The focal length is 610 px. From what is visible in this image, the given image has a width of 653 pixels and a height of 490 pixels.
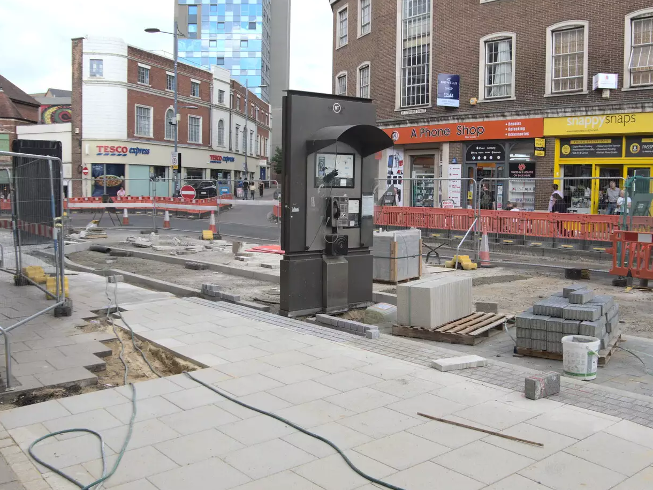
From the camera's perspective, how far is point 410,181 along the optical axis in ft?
82.1

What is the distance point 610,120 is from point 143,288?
63.2 feet

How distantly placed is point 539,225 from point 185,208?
58.6 ft

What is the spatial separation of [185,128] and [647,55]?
43.8 m

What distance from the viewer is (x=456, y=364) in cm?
643

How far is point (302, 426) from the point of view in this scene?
494 centimetres

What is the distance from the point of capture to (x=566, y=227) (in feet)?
59.6

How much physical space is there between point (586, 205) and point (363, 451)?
17.8 metres

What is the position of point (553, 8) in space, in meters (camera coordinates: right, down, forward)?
(9.57, -9.95, 24.86)

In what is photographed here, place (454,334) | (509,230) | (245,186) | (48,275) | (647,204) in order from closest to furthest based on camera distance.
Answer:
(454,334) → (48,275) → (647,204) → (509,230) → (245,186)

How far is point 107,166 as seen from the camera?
4998 cm

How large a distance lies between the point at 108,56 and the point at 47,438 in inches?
1945

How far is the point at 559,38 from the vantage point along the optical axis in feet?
81.7

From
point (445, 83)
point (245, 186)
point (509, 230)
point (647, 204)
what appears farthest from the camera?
point (245, 186)

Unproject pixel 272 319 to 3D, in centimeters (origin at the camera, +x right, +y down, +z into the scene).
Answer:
(-78, 108, 887)

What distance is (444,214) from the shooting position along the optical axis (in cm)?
2122

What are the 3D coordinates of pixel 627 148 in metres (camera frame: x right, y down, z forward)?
(11.74, -3.76, 22.97)

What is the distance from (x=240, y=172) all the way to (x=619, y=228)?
58.9 m

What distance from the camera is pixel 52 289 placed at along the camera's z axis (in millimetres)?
9512

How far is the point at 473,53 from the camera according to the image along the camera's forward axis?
91.1 feet

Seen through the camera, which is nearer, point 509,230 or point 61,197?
point 61,197

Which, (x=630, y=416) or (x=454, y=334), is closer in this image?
(x=630, y=416)

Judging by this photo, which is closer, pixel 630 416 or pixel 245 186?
pixel 630 416
